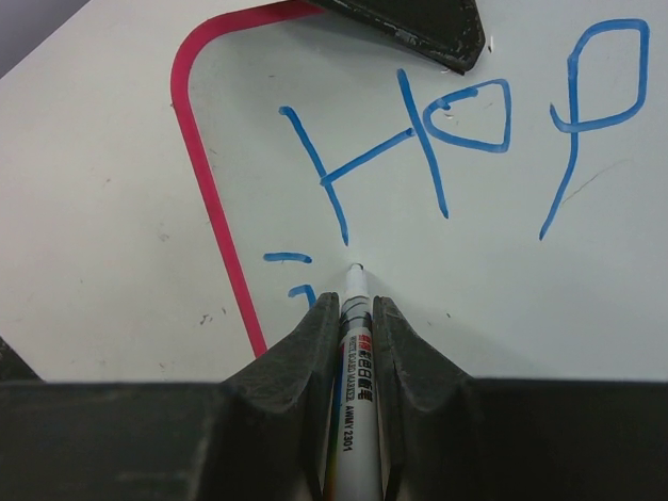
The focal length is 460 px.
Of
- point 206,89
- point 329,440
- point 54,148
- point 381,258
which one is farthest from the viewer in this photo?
point 54,148

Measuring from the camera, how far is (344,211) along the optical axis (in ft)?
0.593

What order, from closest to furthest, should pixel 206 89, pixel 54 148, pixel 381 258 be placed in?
1. pixel 206 89
2. pixel 381 258
3. pixel 54 148

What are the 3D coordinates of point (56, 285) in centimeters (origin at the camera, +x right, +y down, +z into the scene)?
(-22.6, 2.8, 39.1)

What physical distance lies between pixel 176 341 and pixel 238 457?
33.4 centimetres

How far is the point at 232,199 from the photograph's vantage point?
0.178m

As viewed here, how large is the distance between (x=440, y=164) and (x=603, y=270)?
0.086 metres

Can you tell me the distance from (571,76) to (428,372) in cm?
13.7

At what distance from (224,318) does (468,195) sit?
0.233 m

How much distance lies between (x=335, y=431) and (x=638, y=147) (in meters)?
0.161

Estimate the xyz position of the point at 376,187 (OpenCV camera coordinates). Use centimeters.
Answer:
(1.7, -2.4, 17.7)

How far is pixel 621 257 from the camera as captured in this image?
187mm

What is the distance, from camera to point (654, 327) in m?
0.199

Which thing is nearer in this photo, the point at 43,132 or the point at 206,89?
the point at 206,89

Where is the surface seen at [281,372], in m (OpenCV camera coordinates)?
(-0.009, 0.022, 0.085)

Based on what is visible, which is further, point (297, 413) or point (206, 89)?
point (206, 89)

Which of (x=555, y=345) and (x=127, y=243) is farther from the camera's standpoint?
(x=127, y=243)

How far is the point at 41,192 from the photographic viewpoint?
429mm

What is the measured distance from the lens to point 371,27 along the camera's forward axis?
0.520 feet

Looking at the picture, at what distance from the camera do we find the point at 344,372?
10.8 cm

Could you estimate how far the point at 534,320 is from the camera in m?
0.197

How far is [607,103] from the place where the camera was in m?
0.167

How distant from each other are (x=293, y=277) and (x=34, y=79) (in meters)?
0.454
